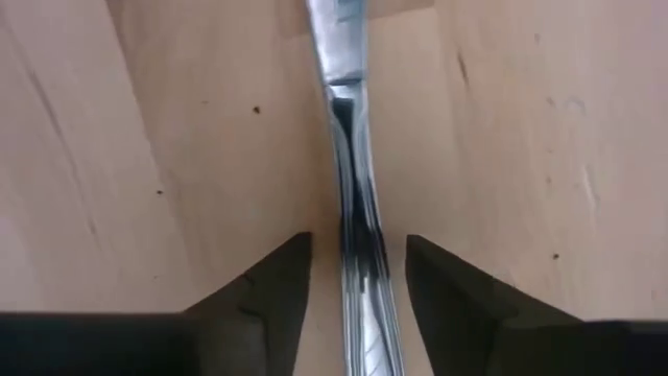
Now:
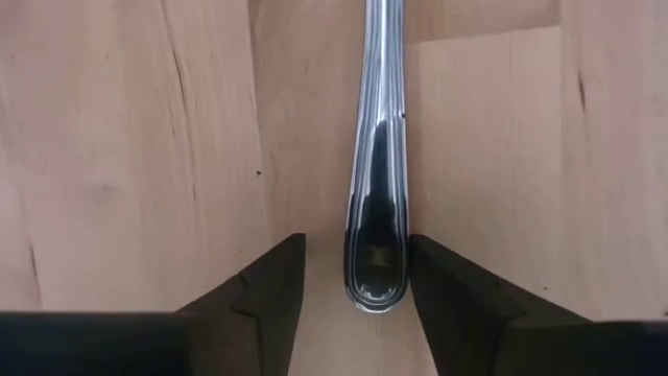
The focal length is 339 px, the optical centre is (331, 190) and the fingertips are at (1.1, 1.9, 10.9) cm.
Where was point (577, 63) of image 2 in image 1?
[456, 44]
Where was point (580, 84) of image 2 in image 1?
[461, 62]
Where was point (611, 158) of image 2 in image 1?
[496, 128]
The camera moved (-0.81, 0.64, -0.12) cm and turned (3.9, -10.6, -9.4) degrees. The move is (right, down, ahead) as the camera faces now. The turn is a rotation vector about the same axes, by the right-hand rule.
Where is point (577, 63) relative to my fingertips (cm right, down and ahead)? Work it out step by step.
Match in image 1: (456, 44)
Lens distortion: small, but the shift is too small to rely on once the turn is undone
Estimated depth ≈ 9.1 cm
Right of the camera = (x - centre x) * depth / focal length = (577 - 331) * 9.1 / 339 = 6.6 cm
Down from the camera = (y - centre y) * depth / focal length = (63 - 190) * 9.1 / 339 = -3.4 cm
From the fingertips = (right, down, depth) - fingertips = (6.6, -3.4, 9.1) - (1.1, 1.9, 10.9) = (5.5, -5.3, -1.8) cm
Would the fingertips close on that exact spot? no
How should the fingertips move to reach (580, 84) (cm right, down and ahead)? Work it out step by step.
Match in image 1: (461, 62)
Lens distortion: small, but the shift is too small to rely on once the turn is undone
Estimated depth ≈ 9.2 cm
Right of the camera ≈ 6.9 cm
Down from the camera ≈ -2.9 cm
From the fingertips = (right, down, depth) - fingertips = (6.9, -2.9, 9.2) - (1.1, 1.9, 10.9) = (5.8, -4.8, -1.7) cm
Would the fingertips close on that exact spot? no
